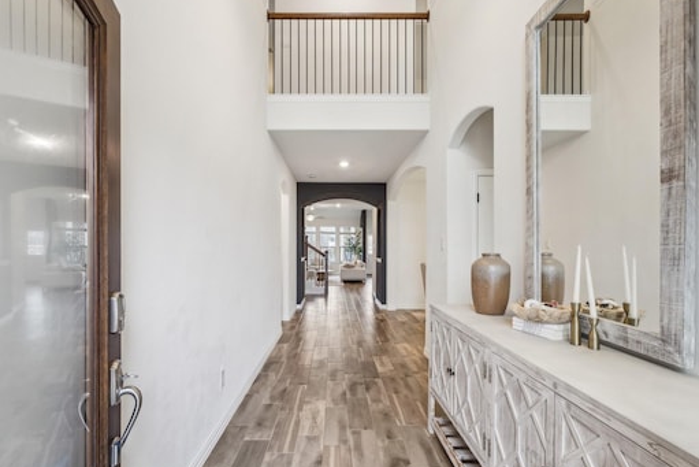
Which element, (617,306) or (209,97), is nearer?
(617,306)

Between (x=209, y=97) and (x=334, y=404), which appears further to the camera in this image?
(x=334, y=404)

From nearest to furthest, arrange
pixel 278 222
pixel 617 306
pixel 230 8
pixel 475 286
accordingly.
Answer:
1. pixel 617 306
2. pixel 475 286
3. pixel 230 8
4. pixel 278 222

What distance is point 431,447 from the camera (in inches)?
87.2

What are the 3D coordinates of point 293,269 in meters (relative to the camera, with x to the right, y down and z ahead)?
(-1.03, 0.68, 6.81)

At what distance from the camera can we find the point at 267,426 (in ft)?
8.16

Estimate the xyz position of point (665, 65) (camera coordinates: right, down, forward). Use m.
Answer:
(1.00, -0.53, 1.16)

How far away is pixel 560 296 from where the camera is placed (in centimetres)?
178

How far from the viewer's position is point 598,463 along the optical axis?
2.99 feet

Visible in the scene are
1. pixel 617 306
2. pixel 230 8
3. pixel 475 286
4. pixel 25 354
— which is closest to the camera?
pixel 25 354

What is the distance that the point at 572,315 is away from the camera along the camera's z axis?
1440 millimetres

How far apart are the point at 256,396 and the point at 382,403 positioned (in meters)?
1.03

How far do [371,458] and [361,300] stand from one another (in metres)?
6.11

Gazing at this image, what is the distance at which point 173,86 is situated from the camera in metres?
1.78

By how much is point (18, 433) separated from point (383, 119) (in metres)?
3.90

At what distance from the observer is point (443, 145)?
3558 millimetres

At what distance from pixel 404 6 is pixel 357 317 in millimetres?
5277

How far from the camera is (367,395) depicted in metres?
3.00

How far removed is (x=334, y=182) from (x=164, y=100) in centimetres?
577

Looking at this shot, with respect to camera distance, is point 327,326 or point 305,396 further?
point 327,326

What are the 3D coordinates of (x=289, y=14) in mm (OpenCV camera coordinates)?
(-675, -2464, 4300)

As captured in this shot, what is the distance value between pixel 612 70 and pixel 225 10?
7.83 ft

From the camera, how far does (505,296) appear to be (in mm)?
2054
